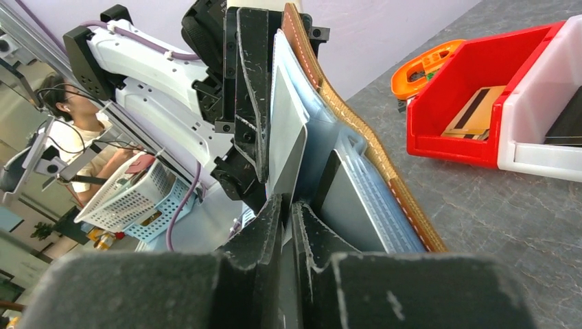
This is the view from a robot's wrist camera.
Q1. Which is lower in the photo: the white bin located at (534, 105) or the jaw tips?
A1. the jaw tips

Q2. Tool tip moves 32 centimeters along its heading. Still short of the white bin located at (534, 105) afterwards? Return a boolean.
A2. false

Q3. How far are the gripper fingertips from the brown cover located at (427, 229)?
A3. approx. 7.1 centimeters

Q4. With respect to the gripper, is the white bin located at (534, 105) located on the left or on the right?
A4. right

